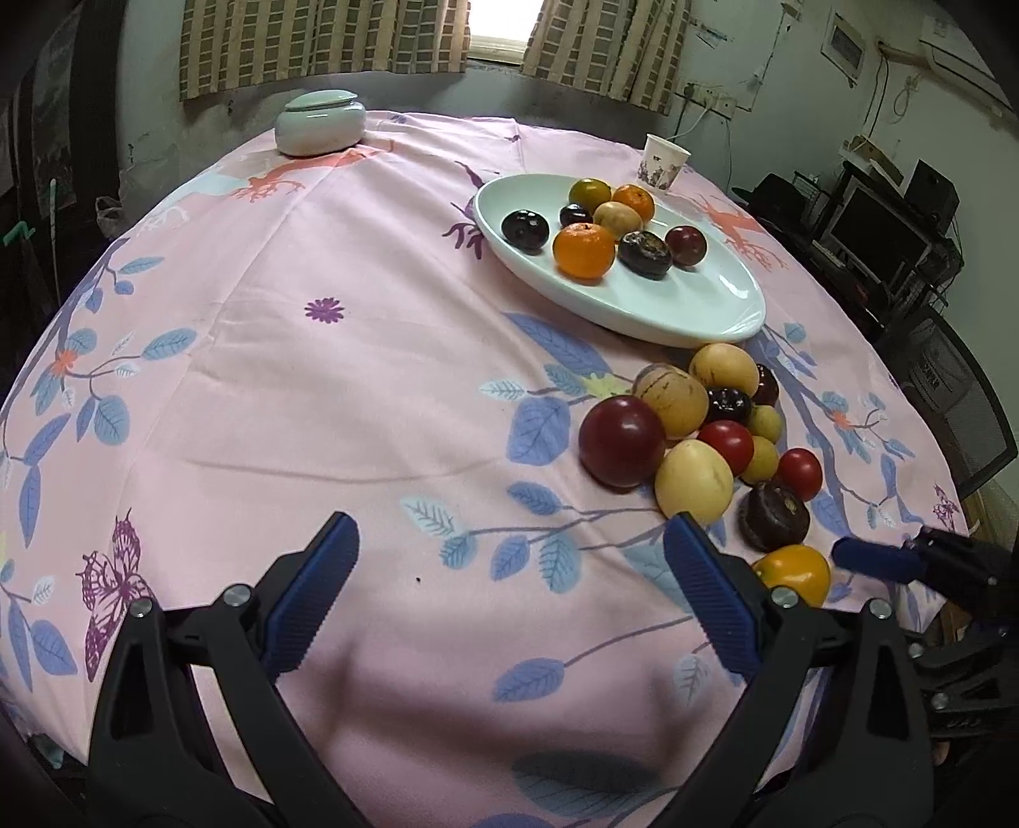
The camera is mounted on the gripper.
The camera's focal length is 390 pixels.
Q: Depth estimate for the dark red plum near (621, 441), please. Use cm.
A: 15.7 centimeters.
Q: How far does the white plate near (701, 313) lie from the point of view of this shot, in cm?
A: 28.4 centimeters.
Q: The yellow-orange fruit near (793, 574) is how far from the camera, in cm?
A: 12.4 centimeters.
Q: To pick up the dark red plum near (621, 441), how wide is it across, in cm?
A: 3.9 centimeters.
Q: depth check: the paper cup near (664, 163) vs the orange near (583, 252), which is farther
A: The paper cup.
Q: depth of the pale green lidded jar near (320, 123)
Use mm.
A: 379 millimeters.
